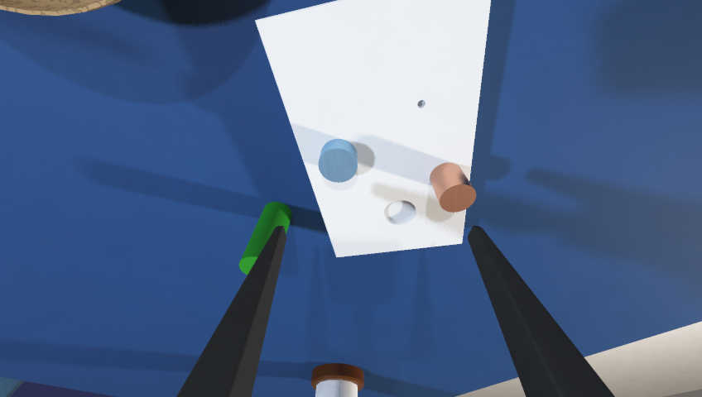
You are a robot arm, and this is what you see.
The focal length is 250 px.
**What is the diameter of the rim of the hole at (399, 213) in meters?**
0.023m

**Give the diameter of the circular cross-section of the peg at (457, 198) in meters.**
0.019m

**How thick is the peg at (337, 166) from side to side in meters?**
0.022m

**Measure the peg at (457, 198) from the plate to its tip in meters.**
0.023m

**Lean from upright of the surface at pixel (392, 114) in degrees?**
90°

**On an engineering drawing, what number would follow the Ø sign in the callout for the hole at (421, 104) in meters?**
0.004m

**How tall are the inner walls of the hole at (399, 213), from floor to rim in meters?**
0.004m

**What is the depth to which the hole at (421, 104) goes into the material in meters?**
0.004m

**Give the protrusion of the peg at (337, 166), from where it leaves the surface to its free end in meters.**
0.012m

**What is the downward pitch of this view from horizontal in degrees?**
52°

